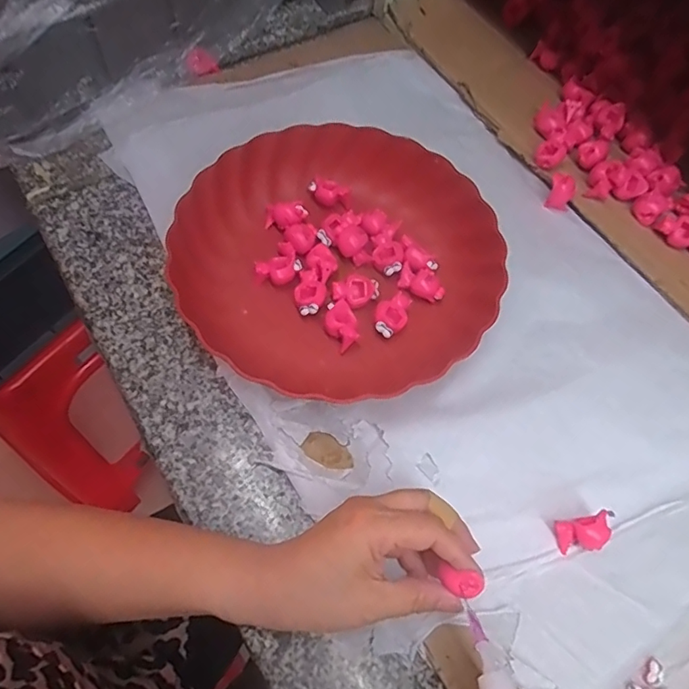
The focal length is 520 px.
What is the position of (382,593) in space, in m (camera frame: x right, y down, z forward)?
(0.021, 0.137, 0.285)

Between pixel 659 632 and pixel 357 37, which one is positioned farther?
pixel 357 37

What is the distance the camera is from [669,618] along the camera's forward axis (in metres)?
0.328

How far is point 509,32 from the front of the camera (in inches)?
22.71

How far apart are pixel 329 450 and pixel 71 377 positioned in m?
0.498

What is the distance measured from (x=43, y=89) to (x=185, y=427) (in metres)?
0.320

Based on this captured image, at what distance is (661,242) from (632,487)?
0.223m

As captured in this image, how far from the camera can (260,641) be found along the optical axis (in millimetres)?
318

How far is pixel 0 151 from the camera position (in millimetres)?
458

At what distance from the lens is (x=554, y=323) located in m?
0.415

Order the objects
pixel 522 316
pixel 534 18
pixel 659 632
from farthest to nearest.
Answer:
1. pixel 534 18
2. pixel 522 316
3. pixel 659 632

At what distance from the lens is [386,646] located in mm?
319

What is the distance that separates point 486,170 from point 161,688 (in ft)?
1.642

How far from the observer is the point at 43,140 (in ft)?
1.541

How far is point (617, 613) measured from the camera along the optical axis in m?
0.329

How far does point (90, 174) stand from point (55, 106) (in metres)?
0.069

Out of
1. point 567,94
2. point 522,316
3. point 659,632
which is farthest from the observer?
point 567,94

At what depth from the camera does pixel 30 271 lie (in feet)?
1.810

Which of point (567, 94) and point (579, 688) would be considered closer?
point (579, 688)

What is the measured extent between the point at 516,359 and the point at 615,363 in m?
0.076

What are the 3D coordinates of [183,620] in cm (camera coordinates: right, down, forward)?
(-13.3, 22.8, 42.5)

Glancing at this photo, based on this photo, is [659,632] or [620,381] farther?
[620,381]

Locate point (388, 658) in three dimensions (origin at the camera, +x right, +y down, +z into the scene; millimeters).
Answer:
(27, 193, 319)
